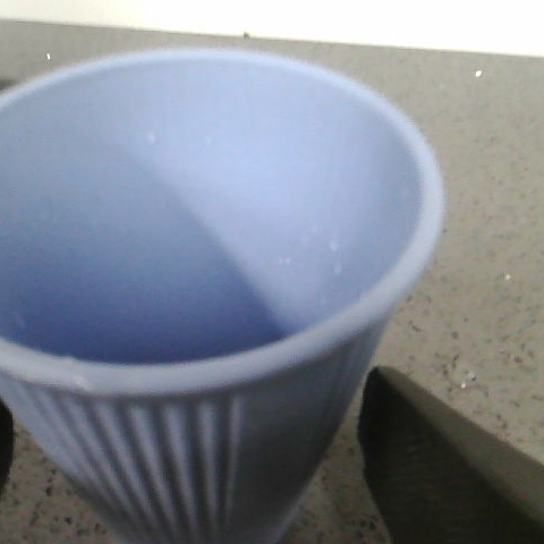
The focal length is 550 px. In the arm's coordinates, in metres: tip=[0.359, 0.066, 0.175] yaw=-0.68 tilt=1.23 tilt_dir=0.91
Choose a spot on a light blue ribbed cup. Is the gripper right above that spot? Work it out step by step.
Light blue ribbed cup: at (169, 244)
Where the gripper would land: (210, 528)
Error right in the picture ≈ -0.004 m
Error up in the picture ≈ 0.040 m
Picture right, in the arm's axes = (cos(yaw), sin(yaw)) = (cos(-0.68), sin(-0.68)) = (0.778, -0.629)
Picture up, in the arm's axes = (-sin(yaw), cos(yaw)) = (0.629, 0.778)
Move = error right * picture right + error up * picture up = -0.004 * (0.778, -0.629) + 0.040 * (0.629, 0.778) = (0.022, 0.034) m
Target = tip + move = (0.359, 0.066) + (0.022, 0.034) = (0.381, 0.100) m
Distance to move = sqrt(0.022^2 + 0.034^2) = 0.040 m
Lined up (within 0.02 m)? 0.040 >= 0.02, so no
